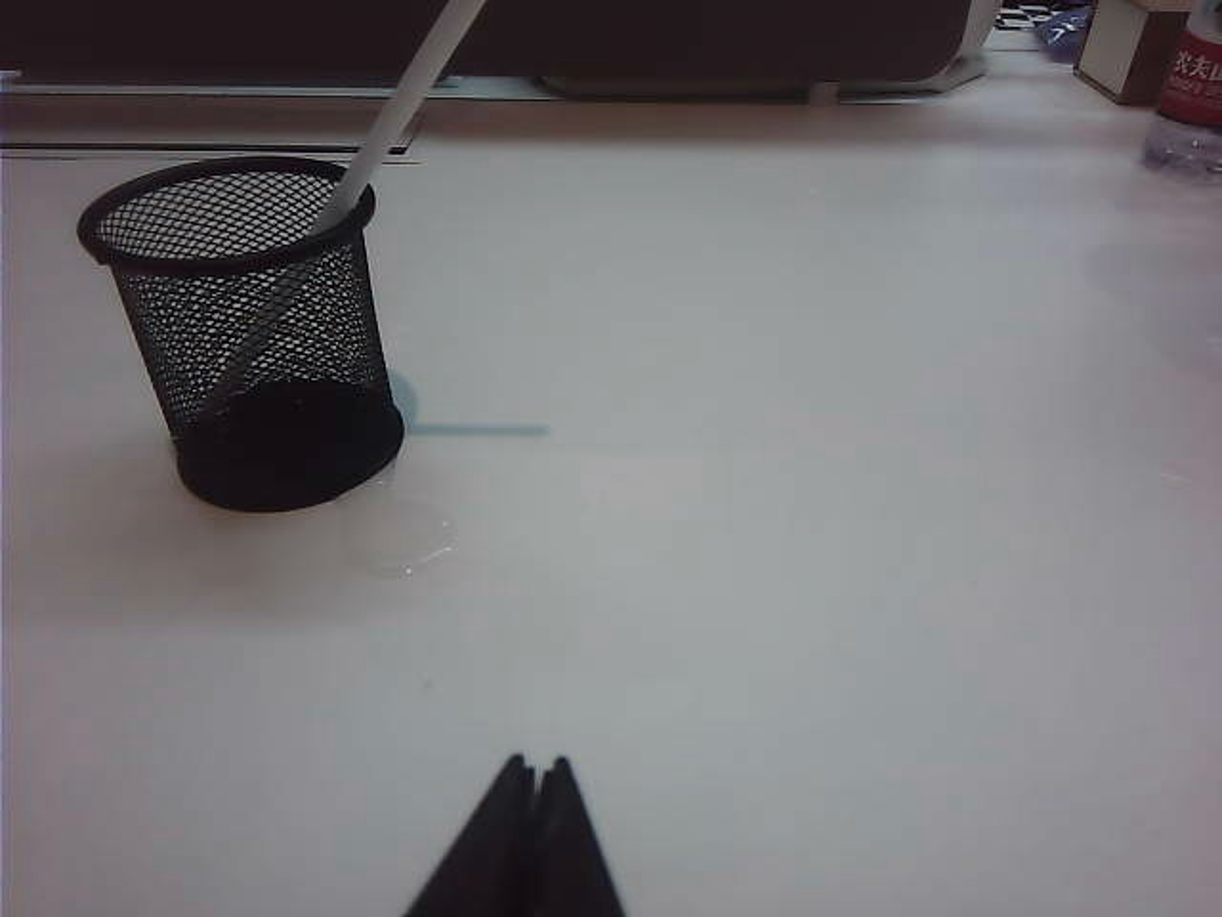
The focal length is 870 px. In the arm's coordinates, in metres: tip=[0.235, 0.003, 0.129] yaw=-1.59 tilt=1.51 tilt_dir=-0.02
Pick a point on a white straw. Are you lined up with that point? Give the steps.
White straw: pixel (363, 163)
Going straight down, the gripper lands: below the picture
Gap right in the picture ≈ -0.075 m
Gap up in the picture ≈ 0.210 m
Picture right, in the arm's axes = (cos(yaw), sin(yaw)) = (cos(-1.59), sin(-1.59)) = (-0.019, -1.000)
Picture up, in the arm's axes = (-sin(yaw), cos(yaw)) = (1.000, -0.019)
Move = gap right × picture right + gap up × picture up = -0.075 × (-0.019, -1.000) + 0.210 × (1.000, -0.019) = (0.211, 0.071) m
New position = tip + move = (0.235, 0.003) + (0.211, 0.071) = (0.446, 0.074) m
Length of the move = √(0.211² + 0.071²) = 0.223 m
Lined up (within 0.02 m)? 0.223 ≥ 0.02, so no
